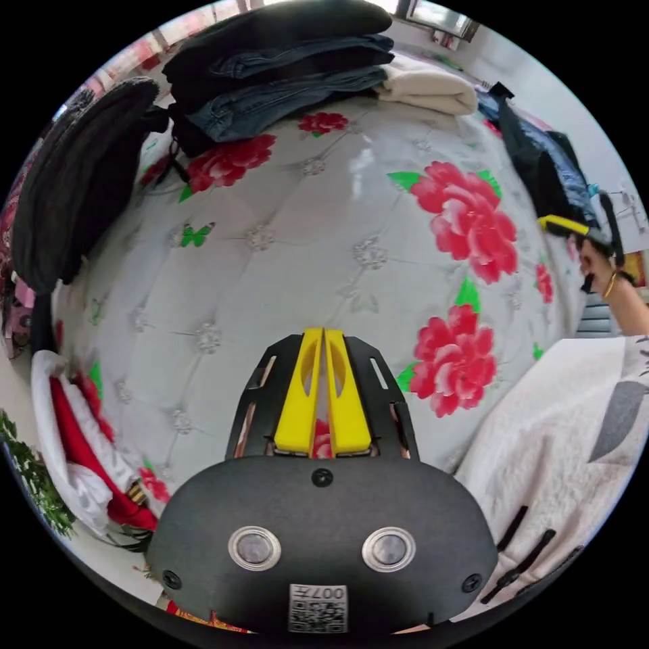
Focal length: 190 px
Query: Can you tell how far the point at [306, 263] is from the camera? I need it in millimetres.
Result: Approximately 160 millimetres
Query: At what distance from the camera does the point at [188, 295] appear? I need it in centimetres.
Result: Approximately 15.7 centimetres
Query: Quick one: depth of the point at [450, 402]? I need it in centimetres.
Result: Approximately 16.0 centimetres
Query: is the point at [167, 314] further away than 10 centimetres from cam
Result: Yes
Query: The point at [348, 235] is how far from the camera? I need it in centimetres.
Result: Approximately 16.1 centimetres
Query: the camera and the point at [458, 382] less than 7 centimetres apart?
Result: No
